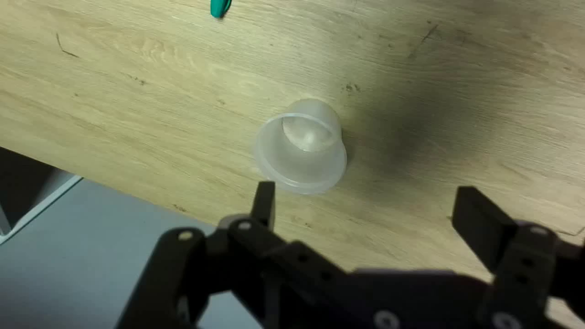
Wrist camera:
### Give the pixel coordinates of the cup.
<301, 160>

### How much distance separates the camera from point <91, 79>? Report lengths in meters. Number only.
0.494

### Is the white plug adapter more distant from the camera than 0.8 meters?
Not found.

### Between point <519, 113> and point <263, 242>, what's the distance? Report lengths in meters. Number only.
0.391

